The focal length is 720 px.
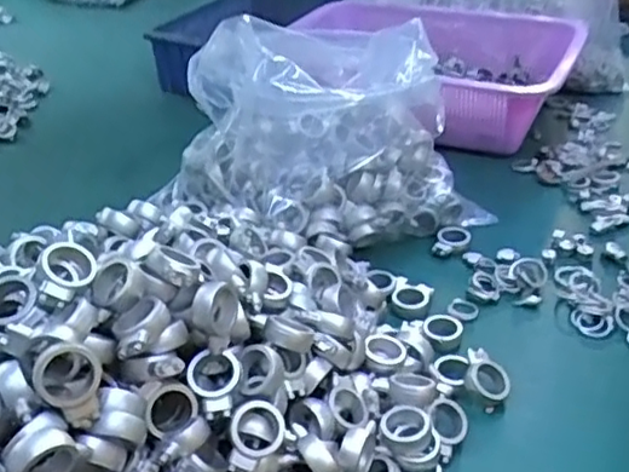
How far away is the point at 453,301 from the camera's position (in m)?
0.505

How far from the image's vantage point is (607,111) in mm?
718

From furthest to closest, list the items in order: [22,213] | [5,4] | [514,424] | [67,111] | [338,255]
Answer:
1. [5,4]
2. [67,111]
3. [22,213]
4. [338,255]
5. [514,424]

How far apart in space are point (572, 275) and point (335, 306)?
0.643 feet

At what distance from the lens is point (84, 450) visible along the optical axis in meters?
0.296

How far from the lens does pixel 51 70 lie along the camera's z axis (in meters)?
0.906

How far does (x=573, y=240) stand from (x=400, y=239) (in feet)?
0.427

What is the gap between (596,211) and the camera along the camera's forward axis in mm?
580

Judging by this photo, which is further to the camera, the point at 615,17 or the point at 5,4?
the point at 5,4

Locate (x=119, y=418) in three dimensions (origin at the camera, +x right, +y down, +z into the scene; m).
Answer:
(-0.083, 0.078, 0.307)

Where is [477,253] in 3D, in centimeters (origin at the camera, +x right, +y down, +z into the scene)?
(12.2, 1.3, 54.2)

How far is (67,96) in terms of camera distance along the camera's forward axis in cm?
84.3

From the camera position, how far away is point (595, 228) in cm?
56.5

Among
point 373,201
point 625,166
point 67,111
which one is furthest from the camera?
point 67,111

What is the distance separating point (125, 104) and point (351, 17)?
28.3 cm

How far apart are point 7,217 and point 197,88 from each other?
292mm

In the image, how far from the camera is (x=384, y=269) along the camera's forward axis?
1.722 feet

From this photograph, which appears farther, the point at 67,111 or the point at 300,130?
the point at 67,111

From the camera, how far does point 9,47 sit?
109.0 cm

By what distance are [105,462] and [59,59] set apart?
2.436 ft

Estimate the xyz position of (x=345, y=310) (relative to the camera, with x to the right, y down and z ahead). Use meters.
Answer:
(0.018, 0.043, 0.421)

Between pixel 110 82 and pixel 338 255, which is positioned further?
pixel 110 82

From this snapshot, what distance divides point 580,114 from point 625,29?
8.16 inches
